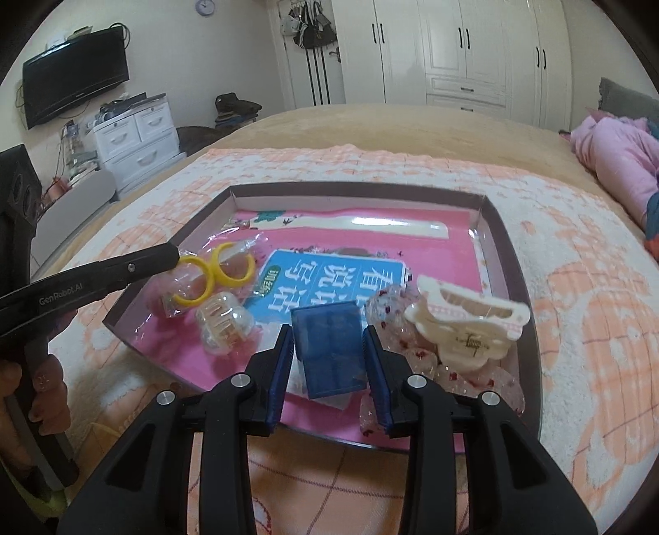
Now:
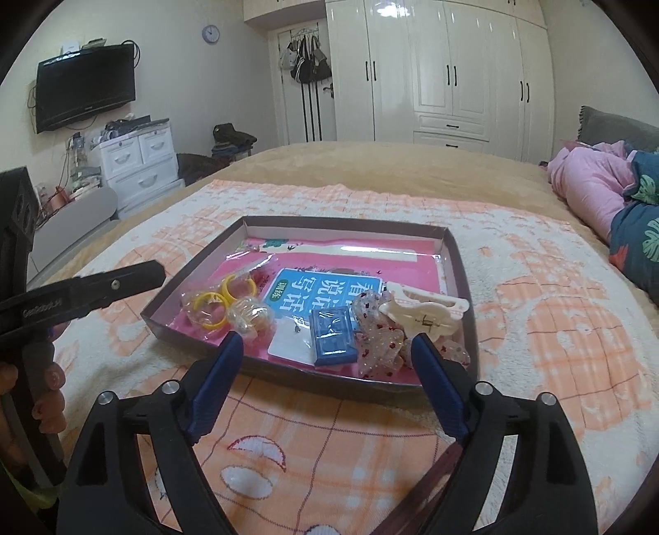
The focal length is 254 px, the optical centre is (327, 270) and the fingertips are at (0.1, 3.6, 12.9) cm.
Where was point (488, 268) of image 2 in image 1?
[534, 251]
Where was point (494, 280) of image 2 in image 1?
[543, 268]
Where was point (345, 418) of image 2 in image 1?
[350, 474]
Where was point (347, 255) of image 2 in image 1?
[359, 230]
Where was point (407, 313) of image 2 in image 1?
[445, 325]
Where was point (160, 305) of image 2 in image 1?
[126, 308]
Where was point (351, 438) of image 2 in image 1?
[356, 502]
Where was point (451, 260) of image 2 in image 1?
[494, 239]
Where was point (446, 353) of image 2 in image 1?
[495, 390]
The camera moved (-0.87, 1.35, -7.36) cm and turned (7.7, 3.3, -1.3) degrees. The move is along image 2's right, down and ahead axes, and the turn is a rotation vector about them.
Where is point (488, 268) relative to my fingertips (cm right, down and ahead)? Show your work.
Match in image 1: (534, 251)
Lens distortion: too large to triangulate
Depth by eye ≈ 27.6 cm
Right of the camera ≈ 20.5 cm
Down from the camera ≈ -0.2 cm
Offset = (right, down, depth) - fingertips = (20.5, -0.2, 27.6) - (0.1, 3.6, 12.9) = (20.4, -3.8, 14.7) cm
Between the fingers? no
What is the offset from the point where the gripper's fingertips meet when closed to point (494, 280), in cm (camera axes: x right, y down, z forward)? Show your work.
Match in image 1: (543, 268)
Lens distortion: too large to triangulate
Depth by eye ≈ 25.6 cm
Right of the camera ≈ 20.1 cm
Down from the camera ≈ 1.2 cm
Offset = (right, down, depth) - fingertips = (20.1, 1.2, 25.6) - (0.1, 3.6, 12.9) = (20.0, -2.4, 12.7) cm
Between the fingers? no
